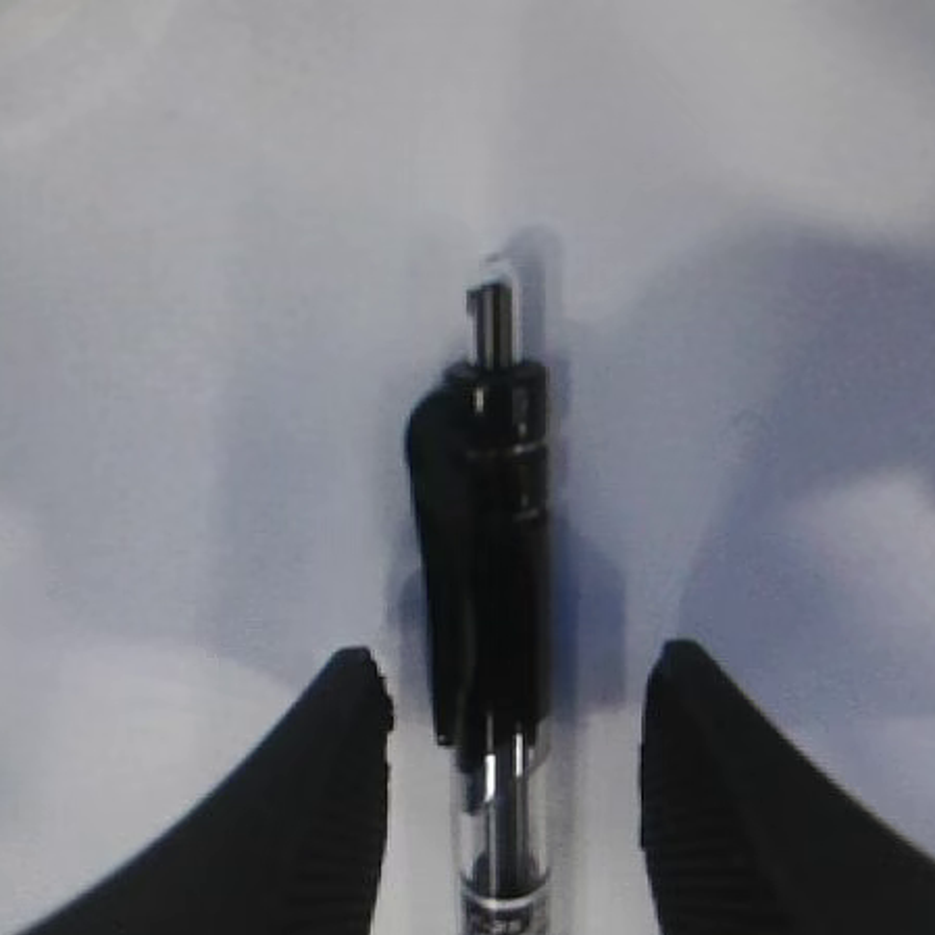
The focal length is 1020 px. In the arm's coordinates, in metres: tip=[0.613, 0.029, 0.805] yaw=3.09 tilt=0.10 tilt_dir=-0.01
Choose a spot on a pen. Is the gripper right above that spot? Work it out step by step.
Pen: at (498, 542)
Where the gripper would land: (506, 674)
Offset right in the image ≈ -0.001 m
Offset up in the image ≈ 0.019 m
Image right, in the arm's axes = (cos(yaw), sin(yaw)) = (cos(3.09), sin(3.09)) = (-0.999, 0.052)
Image up, in the arm's axes = (-sin(yaw), cos(yaw)) = (-0.052, -0.999)
Move = offset right * image right + offset up * image up = -0.001 * (-0.999, 0.052) + 0.019 * (-0.052, -0.999) = (0.000, -0.019) m
New position = tip + move = (0.613, 0.029) + (0.000, -0.019) = (0.613, 0.010) m
Length of the move = sqrt(0.000^2 + (-0.019)^2) = 0.019 m
Lined up (within 0.02 m)? 0.019 < 0.02, so yes
